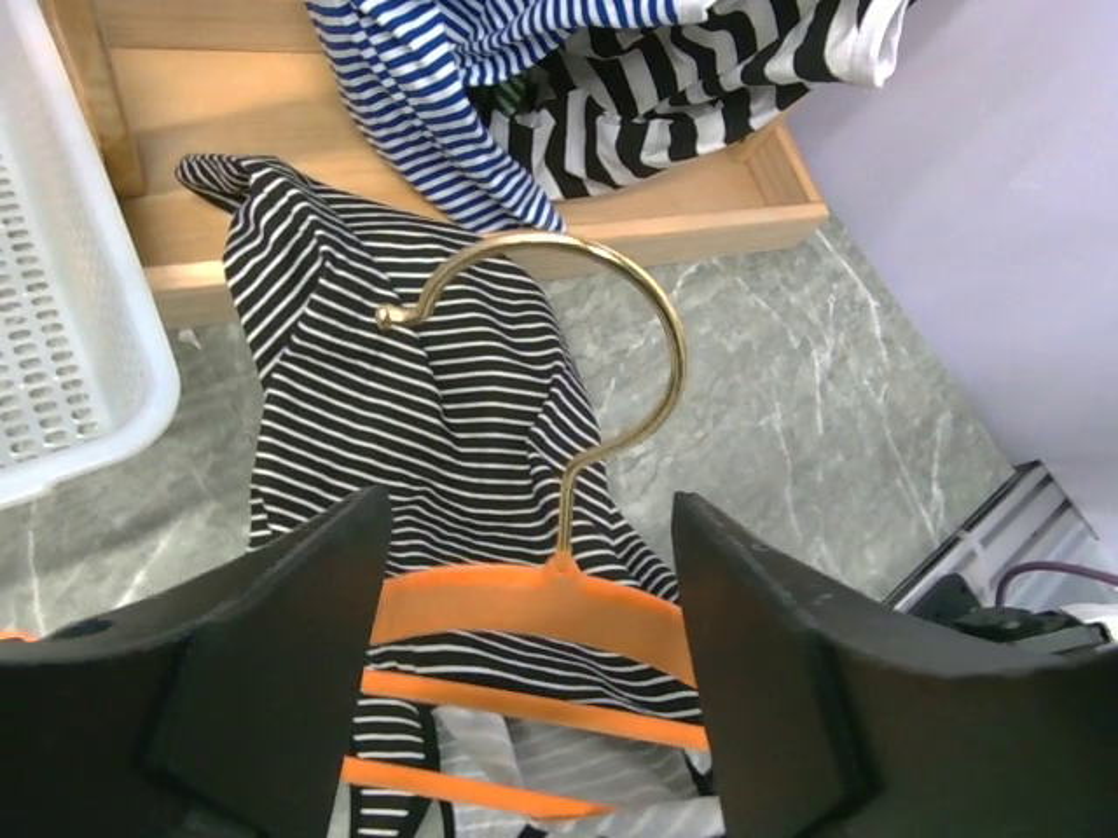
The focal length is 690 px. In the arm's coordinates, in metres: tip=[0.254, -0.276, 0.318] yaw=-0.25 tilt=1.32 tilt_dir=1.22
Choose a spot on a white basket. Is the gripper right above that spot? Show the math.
White basket: at (88, 362)
Going straight down, the gripper lands at: (361, 642)
Gap right in the picture ≈ -0.177 m
Gap up in the picture ≈ 0.148 m
Picture right, in the arm's axes = (cos(yaw), sin(yaw)) = (cos(-0.25), sin(-0.25)) = (0.969, -0.247)
Picture up, in the arm's axes = (-sin(yaw), cos(yaw)) = (0.247, 0.969)
Move = gap right * picture right + gap up * picture up = -0.177 * (0.969, -0.247) + 0.148 * (0.247, 0.969) = (-0.135, 0.187) m
Target = tip + move = (0.254, -0.276) + (-0.135, 0.187) = (0.119, -0.089) m
Distance to move = sqrt((-0.135)^2 + 0.187^2) = 0.231 m
Lined up (within 0.02 m)? 0.231 >= 0.02, so no
